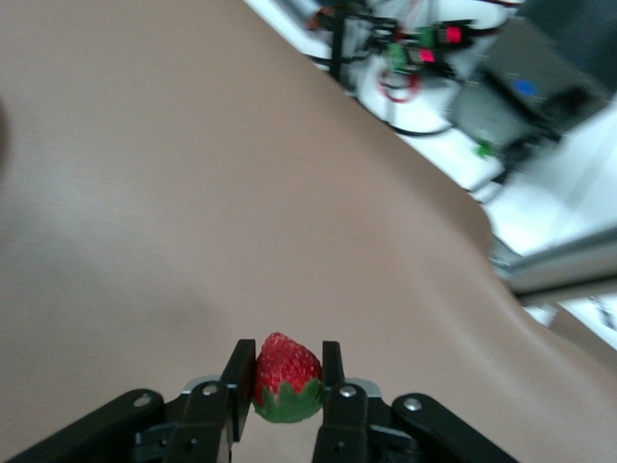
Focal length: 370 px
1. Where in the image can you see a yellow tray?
no yellow tray visible
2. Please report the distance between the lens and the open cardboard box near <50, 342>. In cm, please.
not in the image
